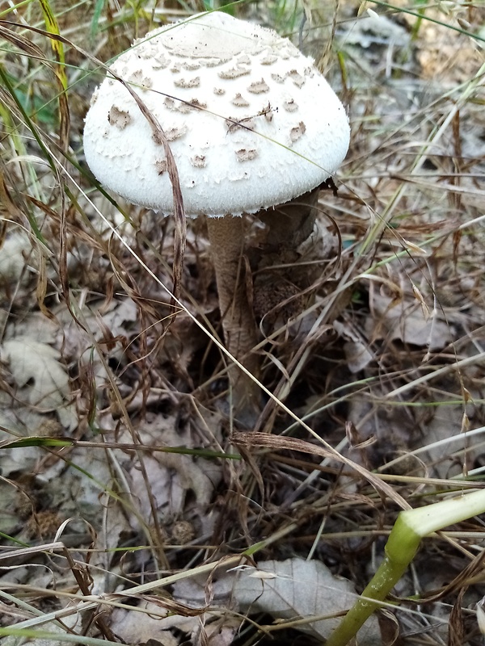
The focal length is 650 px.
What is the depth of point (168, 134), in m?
0.223
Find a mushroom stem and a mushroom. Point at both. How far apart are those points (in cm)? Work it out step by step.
Mushroom stem: at (236, 312), depth ≈ 31.1 cm
Mushroom: at (217, 140), depth ≈ 22.2 cm
Gap in the image plane ≈ 5.8 cm
Depth gap = 31.1 - 22.2 = 8.9 cm
Distance = √(gap in the image plane² + depth gap²) = √(5.8² + 8.9²) = 10.6 cm
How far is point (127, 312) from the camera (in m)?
0.340
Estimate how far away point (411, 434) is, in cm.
30.8
